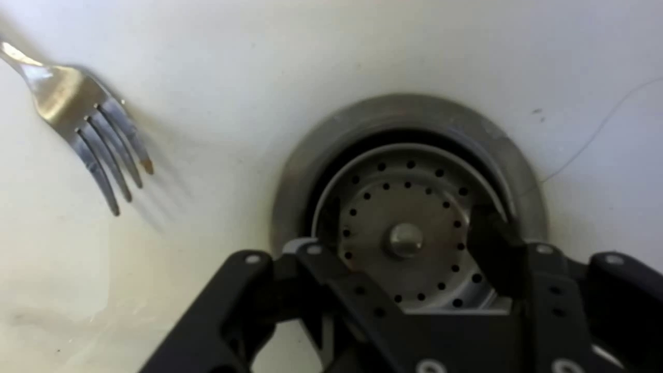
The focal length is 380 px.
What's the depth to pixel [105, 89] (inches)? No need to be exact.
6 in
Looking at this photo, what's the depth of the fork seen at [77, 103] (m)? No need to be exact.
0.15 m
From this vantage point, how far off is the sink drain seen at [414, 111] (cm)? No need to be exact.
15 cm
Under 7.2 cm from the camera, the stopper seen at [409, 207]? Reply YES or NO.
NO
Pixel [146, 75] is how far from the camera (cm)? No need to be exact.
16 cm
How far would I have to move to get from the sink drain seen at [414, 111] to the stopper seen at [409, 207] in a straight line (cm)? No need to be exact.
4 cm
